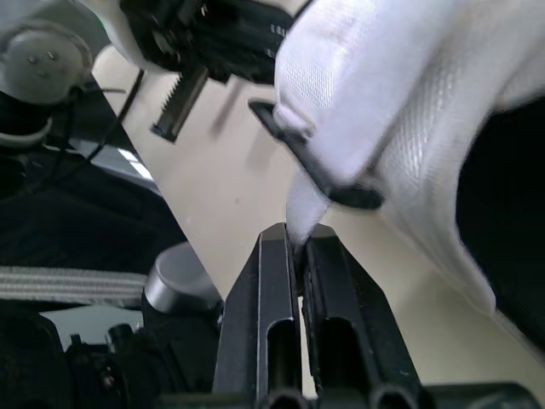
Which one is closer up, pixel (191, 99) or the white strap at (299, 214)?
white strap at (299, 214)

What's the distance from my viewpoint to pixel (44, 95)? Use cm. Round it. Just the number.
22

Depth to pixel (431, 123), please. Use cm. Round it. Just the number.
6

What depth would a depth sensor at the camera report for pixel (311, 165)? Use cm. Round it. Just the number.
7

how far away is pixel (169, 389) from the camera in this shot
Use cm. Round it. Just the number.
27

